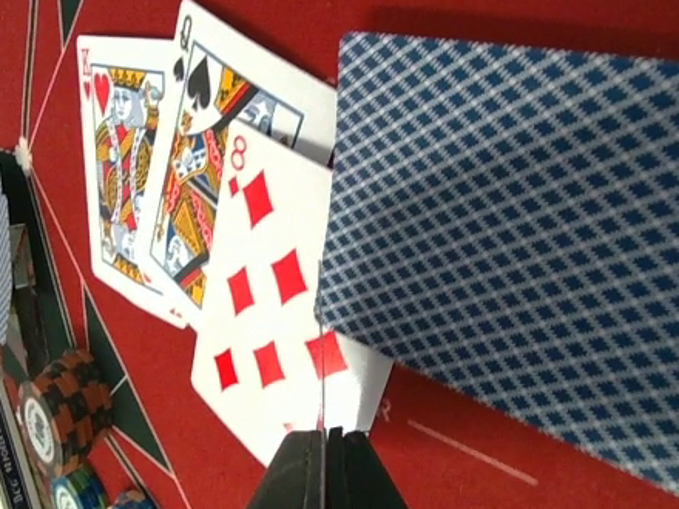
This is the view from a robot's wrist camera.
> The blue-backed card located at column 565, row 264: more than 6 in from the lens or not? Answer yes or no.
No.
> Tell me the distance from the viewpoint to point column 641, row 296. [inches] Digits only.
3.6
> Checking: how far is point column 658, row 455 from my camera right now? [inches] Digits only.
3.7
> Work out how far point column 386, row 90 is from the camera's viewpoint. [inches] Digits only.
4.4
> Give the depth of point column 111, row 344 relative to the camera. [inches] Digits only.
8.8
> depth from camera for point column 639, row 96
[inches] Digits only.
3.3
> Measure point column 386, row 90 to the blue-backed card located at column 565, row 264, straight line. [inches] Digits only.
1.8
